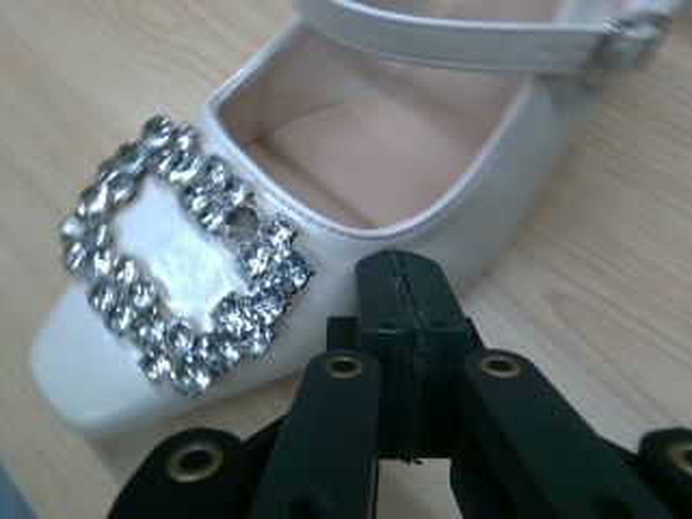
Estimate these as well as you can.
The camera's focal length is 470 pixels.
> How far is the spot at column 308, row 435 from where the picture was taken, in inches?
It's roughly 2 inches from the lens.
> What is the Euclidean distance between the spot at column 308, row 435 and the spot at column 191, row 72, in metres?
Straight line: 0.16 metres.
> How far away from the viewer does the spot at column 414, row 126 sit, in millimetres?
160 millimetres or so.
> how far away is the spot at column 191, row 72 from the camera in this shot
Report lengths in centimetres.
Its depth is about 18 centimetres.
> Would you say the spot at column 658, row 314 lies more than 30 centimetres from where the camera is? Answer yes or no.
no
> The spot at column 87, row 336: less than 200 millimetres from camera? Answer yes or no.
yes
